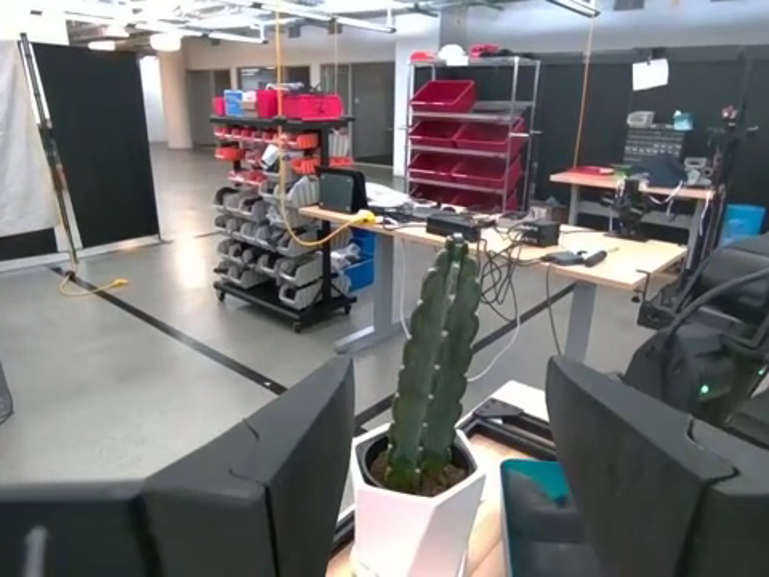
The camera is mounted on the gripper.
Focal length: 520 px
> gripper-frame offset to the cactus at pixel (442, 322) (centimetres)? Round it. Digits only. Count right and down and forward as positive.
2, 12, 32
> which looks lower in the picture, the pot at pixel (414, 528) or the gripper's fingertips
The pot at pixel (414, 528).
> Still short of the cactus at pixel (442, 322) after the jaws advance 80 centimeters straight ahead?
Nope.
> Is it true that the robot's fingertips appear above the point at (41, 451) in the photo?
Yep.
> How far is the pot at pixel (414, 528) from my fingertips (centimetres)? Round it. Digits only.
42
